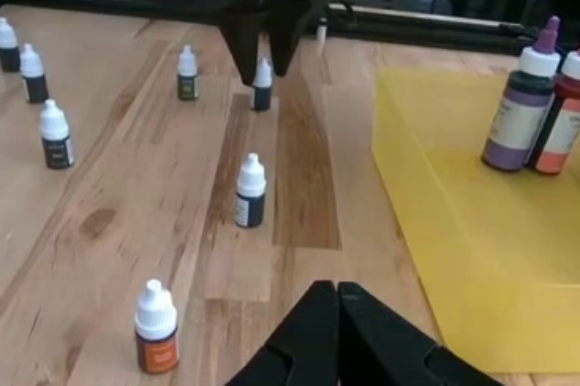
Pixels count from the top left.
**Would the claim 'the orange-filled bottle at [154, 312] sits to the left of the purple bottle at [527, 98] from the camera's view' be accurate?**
yes

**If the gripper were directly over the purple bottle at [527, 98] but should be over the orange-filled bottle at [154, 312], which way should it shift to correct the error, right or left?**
left

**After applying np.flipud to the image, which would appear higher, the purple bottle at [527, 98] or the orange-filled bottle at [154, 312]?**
the orange-filled bottle

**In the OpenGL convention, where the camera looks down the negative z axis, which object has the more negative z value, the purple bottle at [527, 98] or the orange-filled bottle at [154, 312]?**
the purple bottle

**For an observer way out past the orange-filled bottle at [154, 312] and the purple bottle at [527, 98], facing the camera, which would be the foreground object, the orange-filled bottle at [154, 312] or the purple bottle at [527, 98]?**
the purple bottle

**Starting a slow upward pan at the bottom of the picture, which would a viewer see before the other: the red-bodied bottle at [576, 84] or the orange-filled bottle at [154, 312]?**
the orange-filled bottle

